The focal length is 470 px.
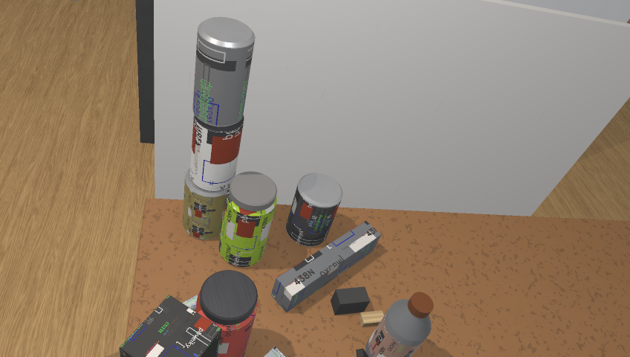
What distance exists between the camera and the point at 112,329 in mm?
1467

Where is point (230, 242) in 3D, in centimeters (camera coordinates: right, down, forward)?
(-12.6, 9.6, 70.3)

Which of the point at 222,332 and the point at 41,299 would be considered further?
the point at 41,299

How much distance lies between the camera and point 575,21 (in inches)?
38.54

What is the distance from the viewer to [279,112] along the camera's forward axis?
1042mm

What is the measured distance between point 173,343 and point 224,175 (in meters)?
0.275

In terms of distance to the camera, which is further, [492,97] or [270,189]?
[492,97]

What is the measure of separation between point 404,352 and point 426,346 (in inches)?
4.22

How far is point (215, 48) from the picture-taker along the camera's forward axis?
52.9 cm

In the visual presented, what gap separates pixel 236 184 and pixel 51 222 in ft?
4.349

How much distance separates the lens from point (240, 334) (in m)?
0.551

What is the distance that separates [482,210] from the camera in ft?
4.624

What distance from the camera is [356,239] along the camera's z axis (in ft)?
2.542

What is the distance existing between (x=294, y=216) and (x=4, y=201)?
142.8 centimetres

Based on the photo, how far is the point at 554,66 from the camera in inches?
41.60

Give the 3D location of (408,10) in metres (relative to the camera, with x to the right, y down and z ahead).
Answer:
(0.179, -0.324, 0.908)

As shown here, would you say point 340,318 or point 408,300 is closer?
point 408,300
